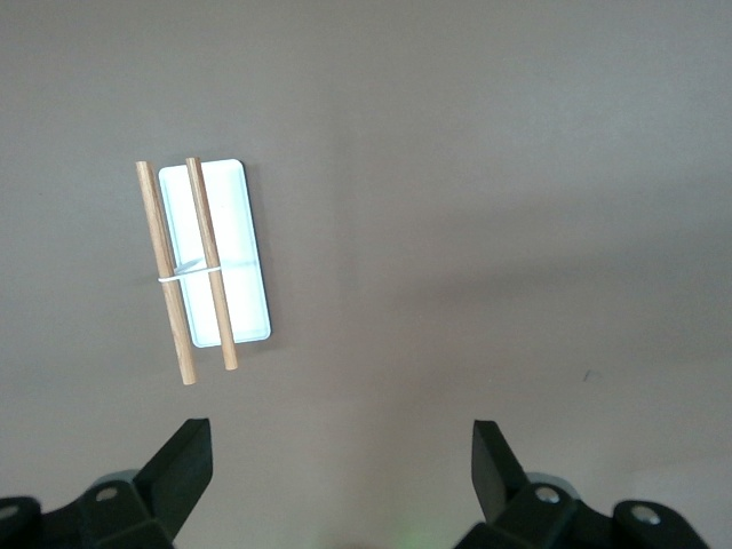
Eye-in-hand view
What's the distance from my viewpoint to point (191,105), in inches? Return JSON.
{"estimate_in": 21.7}
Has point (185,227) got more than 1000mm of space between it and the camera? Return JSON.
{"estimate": false}
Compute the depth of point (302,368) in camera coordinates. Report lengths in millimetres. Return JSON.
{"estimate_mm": 624}
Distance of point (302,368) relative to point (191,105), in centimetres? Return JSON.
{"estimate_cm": 37.4}
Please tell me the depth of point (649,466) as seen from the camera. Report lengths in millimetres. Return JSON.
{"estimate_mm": 687}
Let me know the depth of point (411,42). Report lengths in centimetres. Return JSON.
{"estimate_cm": 55.1}
